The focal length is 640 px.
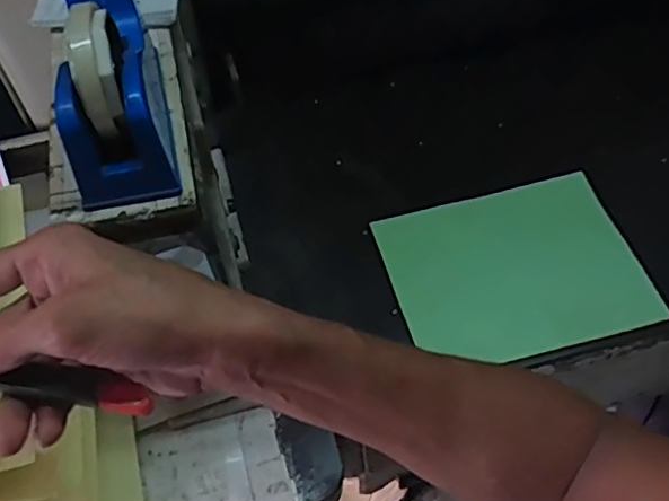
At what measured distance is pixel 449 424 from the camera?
0.340 metres

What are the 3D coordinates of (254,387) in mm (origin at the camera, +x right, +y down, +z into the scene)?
(-39, 66, 302)

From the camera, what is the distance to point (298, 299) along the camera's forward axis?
75.1 cm

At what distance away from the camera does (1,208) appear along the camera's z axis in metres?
0.436

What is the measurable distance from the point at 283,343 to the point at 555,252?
0.560m

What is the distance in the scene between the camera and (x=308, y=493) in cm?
62.0

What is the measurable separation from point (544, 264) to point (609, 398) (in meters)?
0.178

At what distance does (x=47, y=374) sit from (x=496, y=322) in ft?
1.977

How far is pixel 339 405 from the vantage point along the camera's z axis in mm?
321

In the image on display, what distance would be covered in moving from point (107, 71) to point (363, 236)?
0.448 meters

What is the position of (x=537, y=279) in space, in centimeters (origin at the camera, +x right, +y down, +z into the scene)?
(24.1, 3.5, 77.0)

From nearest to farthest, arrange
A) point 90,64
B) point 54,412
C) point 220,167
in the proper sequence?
point 54,412, point 90,64, point 220,167

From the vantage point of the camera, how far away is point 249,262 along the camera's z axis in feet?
2.516

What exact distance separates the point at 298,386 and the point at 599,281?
0.563 meters

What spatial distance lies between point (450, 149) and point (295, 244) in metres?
0.341

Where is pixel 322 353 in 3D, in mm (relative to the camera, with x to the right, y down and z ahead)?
(-6, 50, 303)

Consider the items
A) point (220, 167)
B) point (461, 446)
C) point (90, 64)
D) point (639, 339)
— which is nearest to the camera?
point (461, 446)

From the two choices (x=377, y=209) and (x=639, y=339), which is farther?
(x=377, y=209)

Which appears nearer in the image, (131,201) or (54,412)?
(54,412)

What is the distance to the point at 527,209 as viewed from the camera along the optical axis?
2.546 ft

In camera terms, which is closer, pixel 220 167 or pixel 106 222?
pixel 106 222

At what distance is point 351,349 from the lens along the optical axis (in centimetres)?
31.3

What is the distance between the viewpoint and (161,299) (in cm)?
26.8
